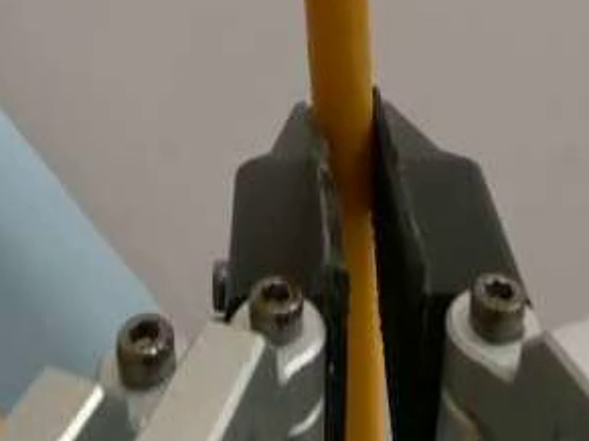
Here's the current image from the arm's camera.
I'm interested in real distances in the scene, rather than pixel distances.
Please compute the straight-line distance between the point at (403,134) and the point at (251,138). It comes to 17.6 in.
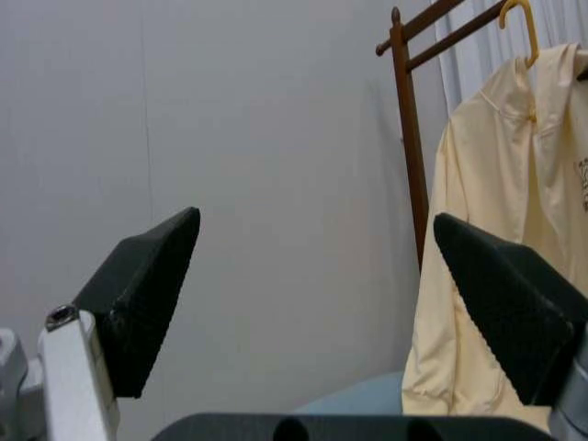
Please compute the straight-line distance between the point at (202,192) and the point at (250,110). It comes to 8.0 in.
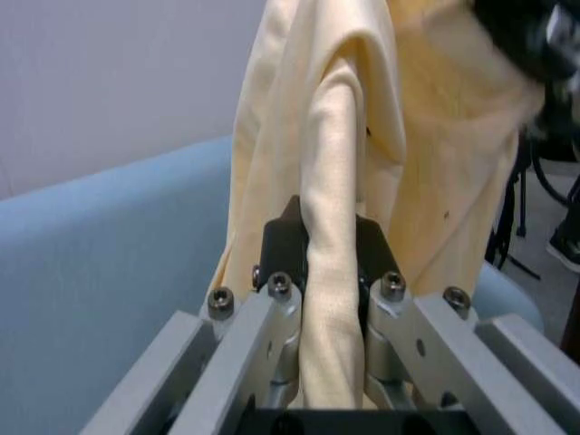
Please compute the straight-line distance between the point at (60,399) and the point at (372,91). It comes to 22.8 in.
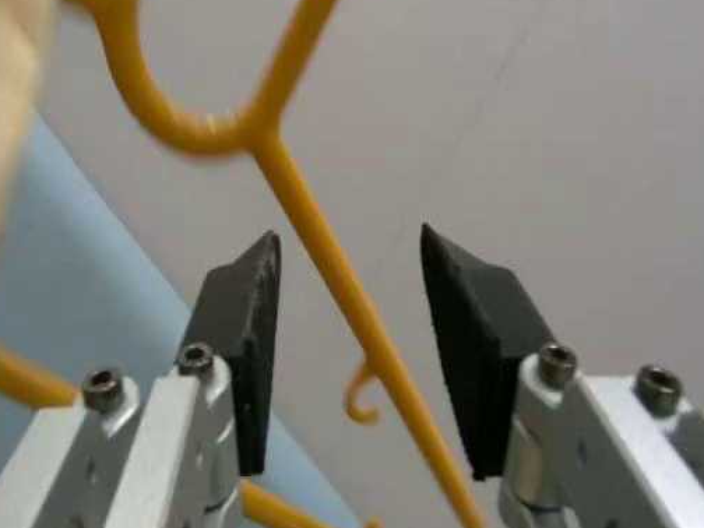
Please compute the straight-line distance between the point at (577,342) and the point at (446,418). It comes to 7.0 in.
